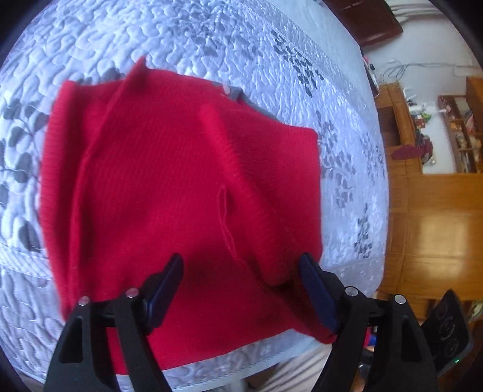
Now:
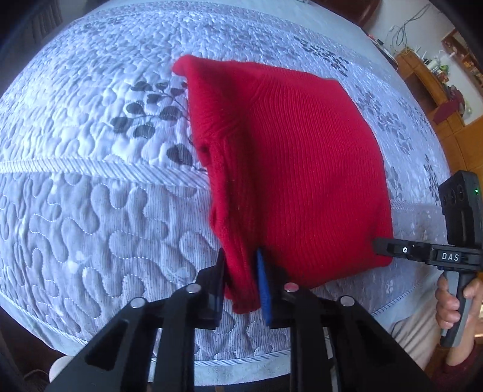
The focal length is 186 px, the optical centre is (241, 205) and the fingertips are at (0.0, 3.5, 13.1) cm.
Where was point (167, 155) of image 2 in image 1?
[18, 237]
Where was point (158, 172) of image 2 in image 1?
[15, 259]
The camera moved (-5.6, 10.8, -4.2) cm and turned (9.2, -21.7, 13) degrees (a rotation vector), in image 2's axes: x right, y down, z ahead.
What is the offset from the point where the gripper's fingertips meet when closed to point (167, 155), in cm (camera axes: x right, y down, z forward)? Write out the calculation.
In image 1: (18, 237)
Lens distortion: too large to triangulate
Estimated depth ≈ 14.0 cm
Right of the camera ≈ -6.1 cm
Down from the camera ≈ -4.1 cm
From the fingertips = (right, down, depth) − fingertips = (-6.1, -4.1, 14.0) − (0.0, 3.5, 13.1) = (-6.1, -7.6, 0.9) cm
Is that point where the fingertips would close? no
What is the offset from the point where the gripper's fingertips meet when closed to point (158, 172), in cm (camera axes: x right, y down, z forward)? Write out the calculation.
In image 1: (15, 259)
Lens distortion: too large to triangulate
Estimated depth ≈ 13.3 cm
Right of the camera ≈ -6.5 cm
Down from the camera ≈ -2.5 cm
From the fingertips = (right, down, depth) − fingertips = (-6.5, -2.5, 13.3) − (0.0, 3.5, 13.1) = (-6.5, -6.0, 0.2) cm
Is that point where the fingertips would close? no
